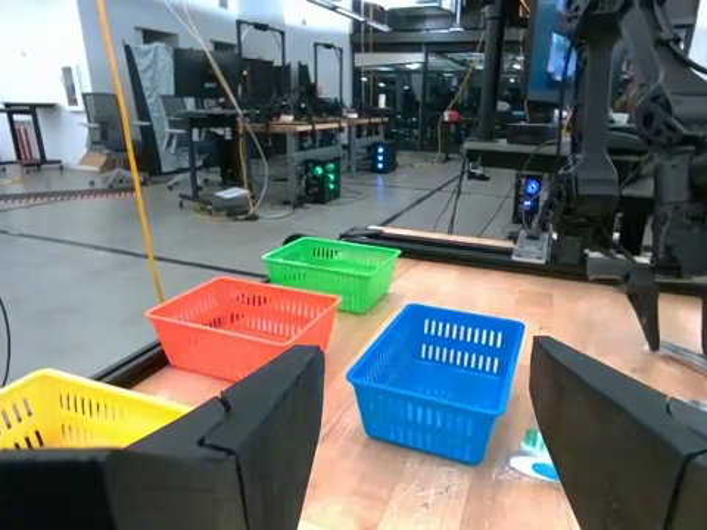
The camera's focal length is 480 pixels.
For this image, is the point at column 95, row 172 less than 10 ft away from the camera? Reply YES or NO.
NO.
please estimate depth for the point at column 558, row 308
Roughly 2 ft.
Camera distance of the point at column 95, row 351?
Roughly 7 ft.
